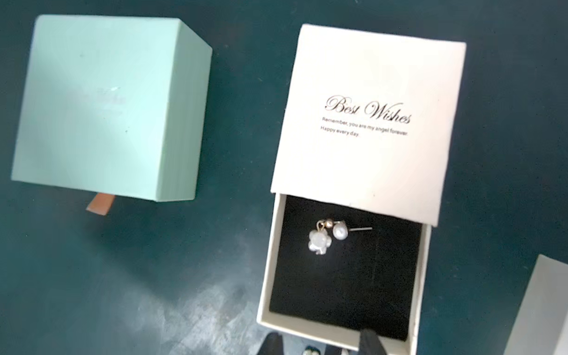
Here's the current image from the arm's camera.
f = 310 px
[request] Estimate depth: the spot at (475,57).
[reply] About 17.2 centimetres.
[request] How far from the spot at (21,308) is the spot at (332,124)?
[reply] About 24.5 centimetres.
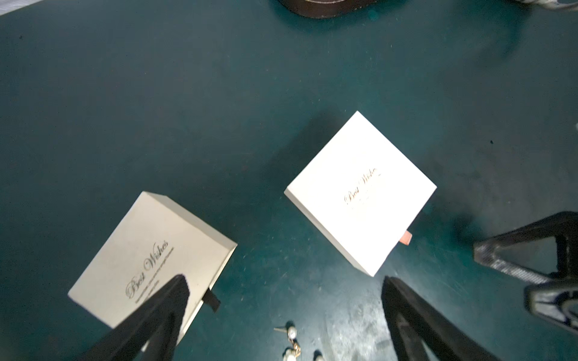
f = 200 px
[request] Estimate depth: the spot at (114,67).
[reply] About 20.3 centimetres.
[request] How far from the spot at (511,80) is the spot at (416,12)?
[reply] About 13.6 centimetres.
